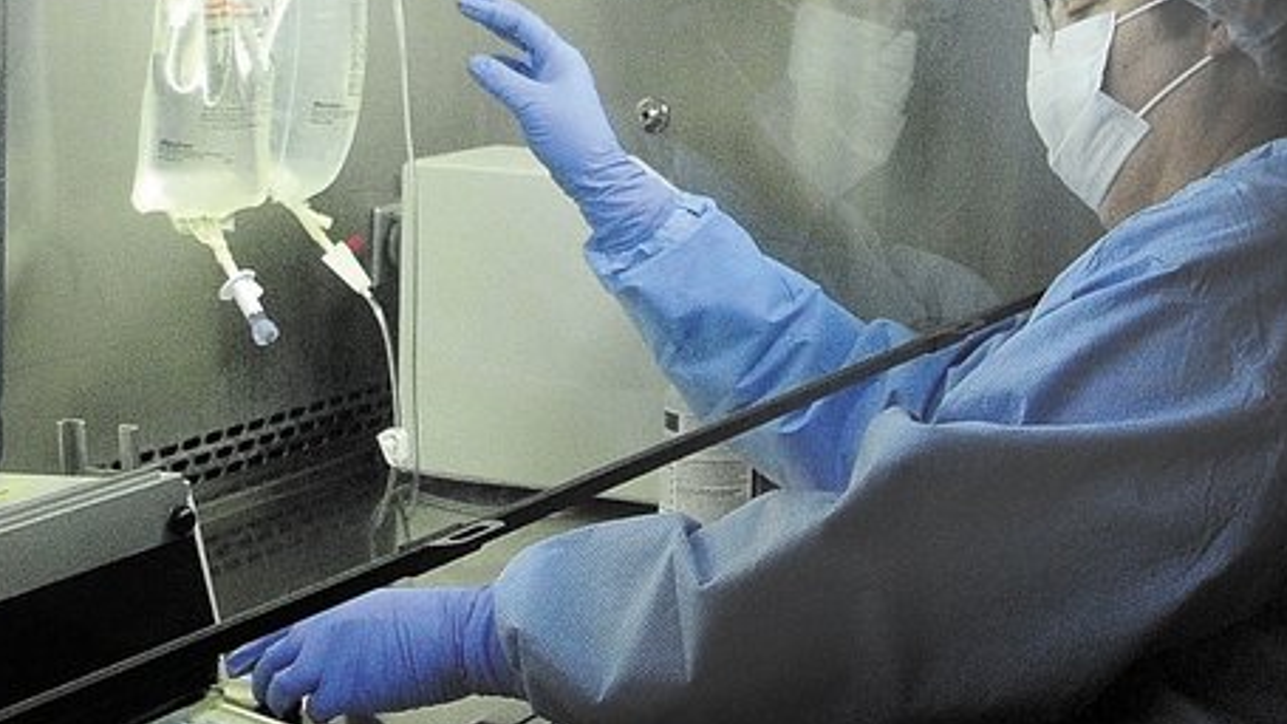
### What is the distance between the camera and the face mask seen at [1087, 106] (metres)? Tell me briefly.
Estimated at 2.7 metres.

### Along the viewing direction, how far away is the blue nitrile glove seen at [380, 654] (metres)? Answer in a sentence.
It's about 2.2 metres away.

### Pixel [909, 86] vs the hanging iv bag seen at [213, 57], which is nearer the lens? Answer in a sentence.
The hanging iv bag seen at [213, 57] is the nearer one.

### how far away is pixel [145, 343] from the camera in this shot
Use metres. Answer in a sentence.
It's roughly 2.3 metres from the lens.

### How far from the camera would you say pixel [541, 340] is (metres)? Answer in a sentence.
The camera is 2.5 metres from pixel [541, 340].

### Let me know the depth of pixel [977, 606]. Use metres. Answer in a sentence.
The depth is 2.4 metres.

